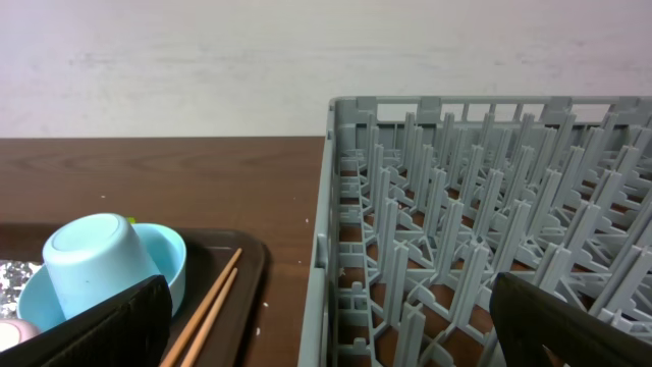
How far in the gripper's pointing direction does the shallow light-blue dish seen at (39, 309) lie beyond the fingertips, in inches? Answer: About 4.5 inches.
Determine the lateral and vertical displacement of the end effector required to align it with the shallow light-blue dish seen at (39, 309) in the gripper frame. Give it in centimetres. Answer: Move 21.7 centimetres left and 12.1 centimetres down.
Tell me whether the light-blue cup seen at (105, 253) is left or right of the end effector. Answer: The light-blue cup seen at (105, 253)? left.
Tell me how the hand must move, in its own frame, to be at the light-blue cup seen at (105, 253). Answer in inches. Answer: It's 6.1 inches left, 2.8 inches down and 4.7 inches forward.
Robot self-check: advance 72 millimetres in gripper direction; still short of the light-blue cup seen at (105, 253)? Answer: Yes.
